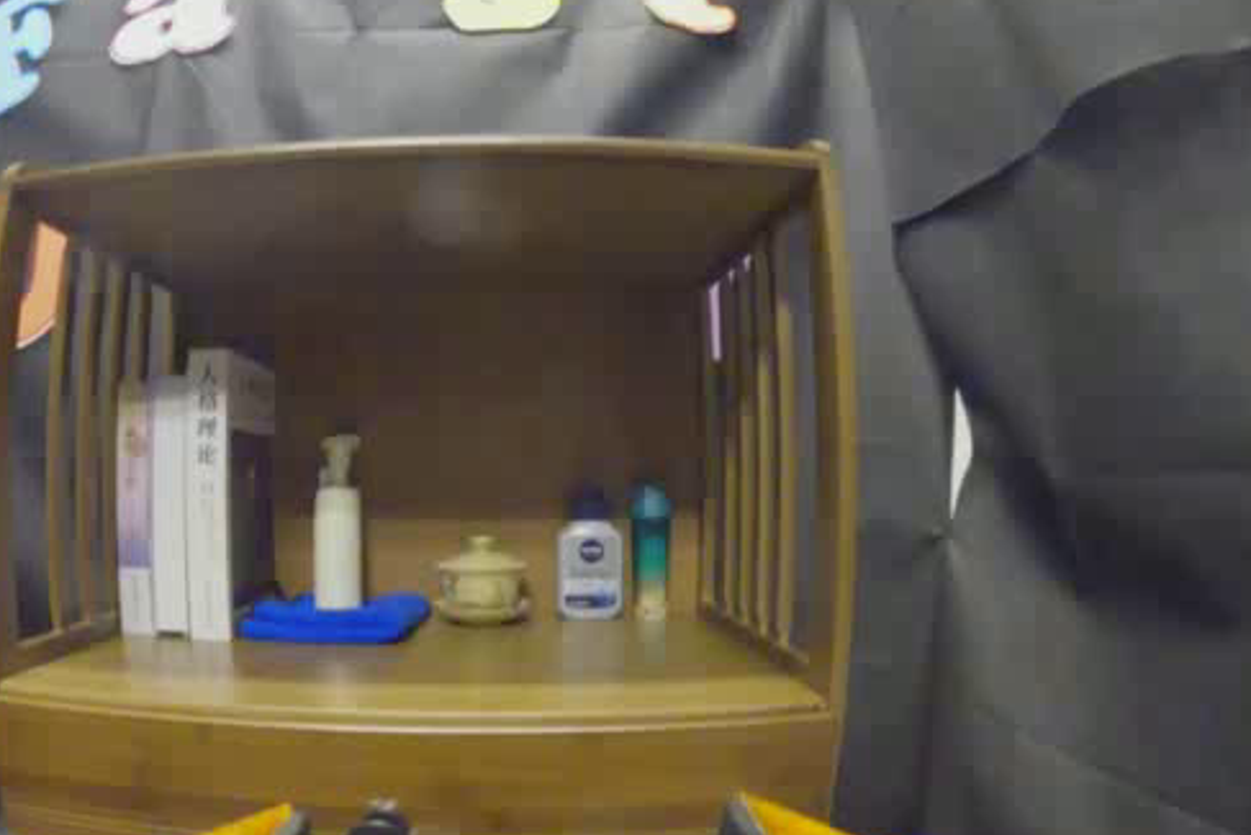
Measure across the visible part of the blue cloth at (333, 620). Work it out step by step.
True size ≈ 16.1 cm
Opposite edges: (240, 623), (424, 618)
Apparent size = sqrt((424 - 240)^2 + (623 - 618)^2) = 184 px
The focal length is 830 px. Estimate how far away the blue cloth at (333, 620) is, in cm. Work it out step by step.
Distance = focal length * true size / apparent size = 830 * 16.1 / 184 = 72.6 cm
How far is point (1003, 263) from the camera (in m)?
0.893
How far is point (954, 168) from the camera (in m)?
0.950
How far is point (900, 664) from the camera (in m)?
1.080
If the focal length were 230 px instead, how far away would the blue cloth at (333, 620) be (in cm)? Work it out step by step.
Distance = focal length * true size / apparent size = 230 * 16.1 / 184 = 20.1 cm
